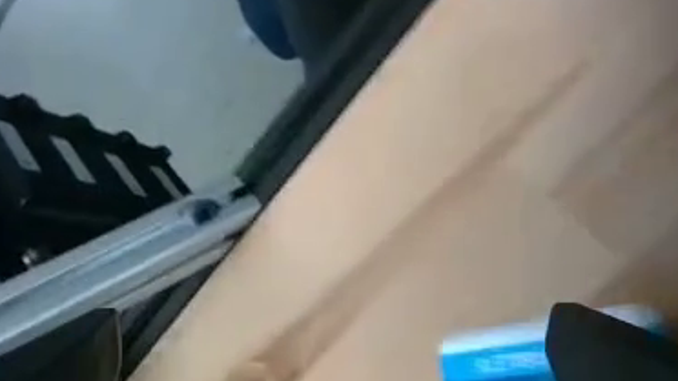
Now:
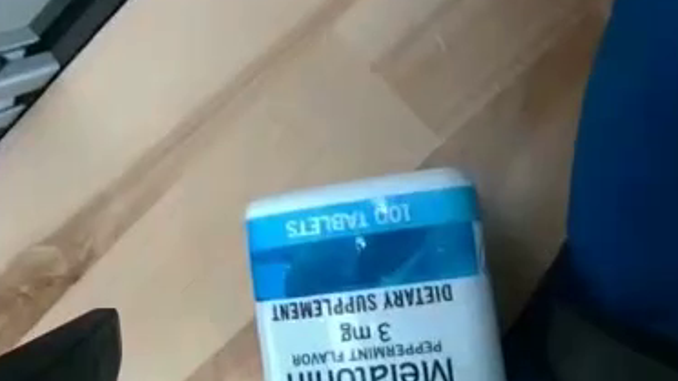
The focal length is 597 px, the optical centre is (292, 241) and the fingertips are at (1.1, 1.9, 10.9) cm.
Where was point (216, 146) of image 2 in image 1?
[401, 274]
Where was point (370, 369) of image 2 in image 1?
out of view
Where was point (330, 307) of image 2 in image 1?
out of view
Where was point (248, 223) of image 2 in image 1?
[442, 357]
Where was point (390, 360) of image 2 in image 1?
out of view
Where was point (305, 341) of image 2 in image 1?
out of view
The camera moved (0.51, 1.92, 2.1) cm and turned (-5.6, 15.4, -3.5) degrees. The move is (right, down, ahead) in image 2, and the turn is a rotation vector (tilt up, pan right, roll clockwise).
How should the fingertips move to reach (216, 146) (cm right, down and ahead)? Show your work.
Match in image 1: (401, 274)
Lens distortion: small
Corrected for the turn = (401, 274) rotated by (5.6, -15.4, 3.5) degrees = (239, 217)
Shift in y = 217 - 146 = 71 px
Pixels from centre = 217 - 241 = -24 px
Depth = (focal length * move down - pixels from centre * move ahead) / shift = (597 * 1.92 - (-24) * 2.1) / 71 = (1146.24 - (-50.4)) / 71 = 1196.64 / 71 = 16.9 cm
Right of the camera = (x - centre x) * depth / focal length = (216 - 292) * 16.9 / 597 = -2.2 cm
Down from the camera = (y - centre y) * depth / focal length = (146 - 241) * 16.9 / 597 = -2.7 cm
Offset = (right, down, depth) - fingertips = (-2.2, -2.7, 16.9) - (1.1, 1.9, 10.9) = (-3.3, -4.6, 6.0) cm
Would closing now pinch that exact spot? no
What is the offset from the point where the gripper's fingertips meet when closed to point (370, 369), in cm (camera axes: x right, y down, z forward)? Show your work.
Match in image 1: out of view, so can't triangulate
Depth by eye ≈ 11.5 cm
Right of the camera = (x - centre x) * depth / focal length = (370 - 292) * 11.5 / 597 = 1.5 cm
Down from the camera = (y - centre y) * depth / focal length = (369 - 241) * 11.5 / 597 = 2.5 cm
Offset = (right, down, depth) - fingertips = (1.5, 2.5, 11.5) - (1.1, 1.9, 10.9) = (0.4, 0.6, 0.6) cm
Would closing now pinch that exact spot? yes
